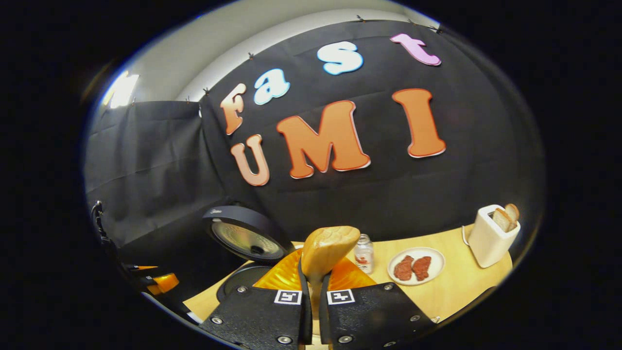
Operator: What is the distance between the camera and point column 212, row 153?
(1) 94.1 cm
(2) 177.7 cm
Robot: 1
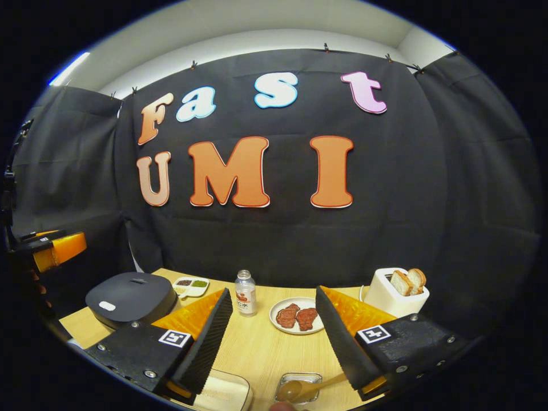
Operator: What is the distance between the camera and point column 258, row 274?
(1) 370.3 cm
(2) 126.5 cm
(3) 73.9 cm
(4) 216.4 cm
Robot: 3
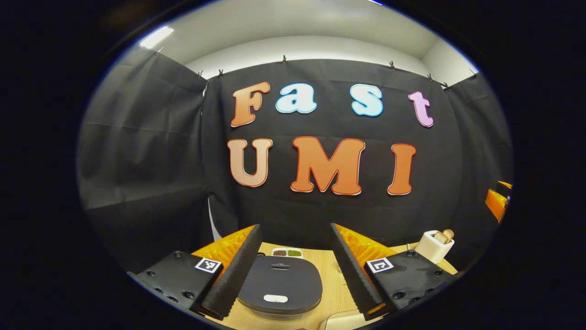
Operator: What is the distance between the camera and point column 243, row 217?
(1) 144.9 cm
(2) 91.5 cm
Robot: 2
